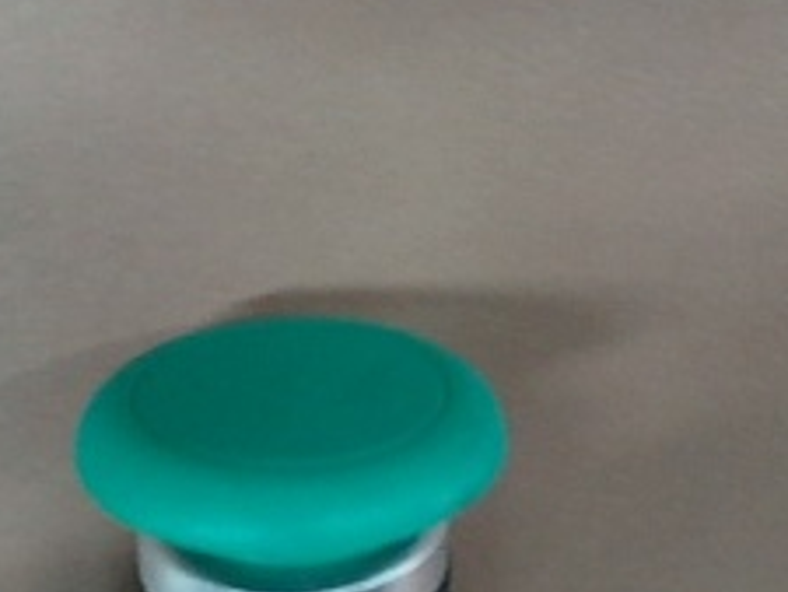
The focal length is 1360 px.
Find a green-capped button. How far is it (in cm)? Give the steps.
Pixel: (285, 446)
Endpoints: (78, 464), (504, 436)
Size in pixels = √((504 - 78)² + (464 - 436)²) = 427 px
Real size ≈ 3.7 cm
Depth = focal length · real size / size in pixels = 1360 · 3.7 / 427 = 11.8 cm
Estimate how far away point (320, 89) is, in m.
0.139
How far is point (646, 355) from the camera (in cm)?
14.8
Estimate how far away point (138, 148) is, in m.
0.139
